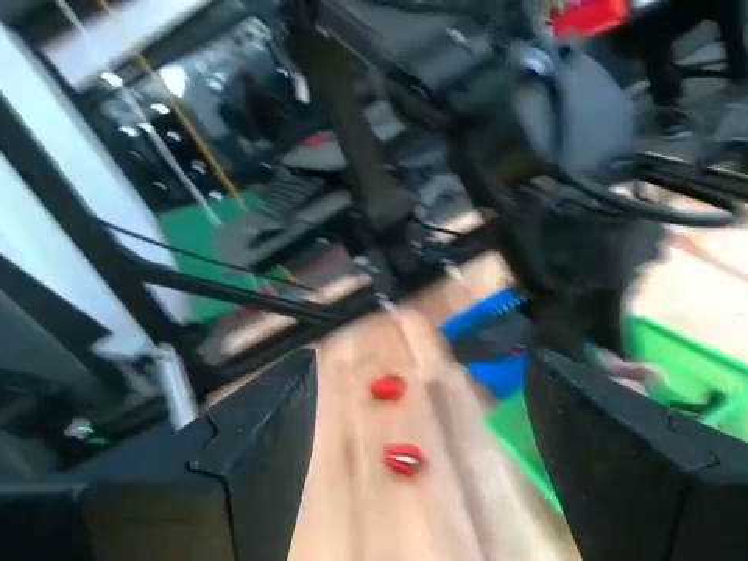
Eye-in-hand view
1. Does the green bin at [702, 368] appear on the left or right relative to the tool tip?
right
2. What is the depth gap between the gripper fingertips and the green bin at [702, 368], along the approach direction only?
20.9 centimeters
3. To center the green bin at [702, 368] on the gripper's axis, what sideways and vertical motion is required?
right 21.2 centimeters, down 12.3 centimeters
